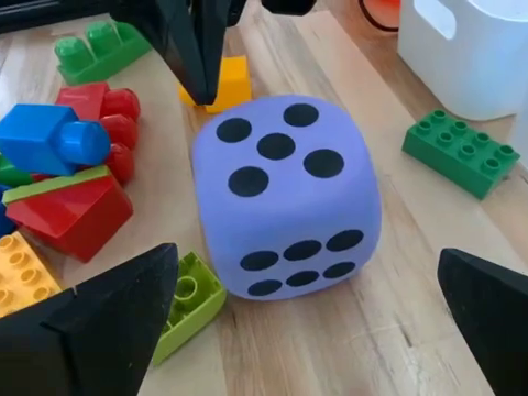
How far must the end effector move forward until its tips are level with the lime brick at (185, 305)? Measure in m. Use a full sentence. The gripper's remaining advance to be level with the lime brick at (185, 305) is 0.054 metres.
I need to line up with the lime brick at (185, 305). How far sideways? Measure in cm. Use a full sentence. To be in line with the lime brick at (185, 305), the fingertips should slide 5.7 centimetres left.
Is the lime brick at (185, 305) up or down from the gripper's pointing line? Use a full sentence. In the tool frame, the vertical direction toward the lime brick at (185, 305) is down.
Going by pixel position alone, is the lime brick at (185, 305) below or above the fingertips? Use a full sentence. The lime brick at (185, 305) appears below the fingertips in the photo.
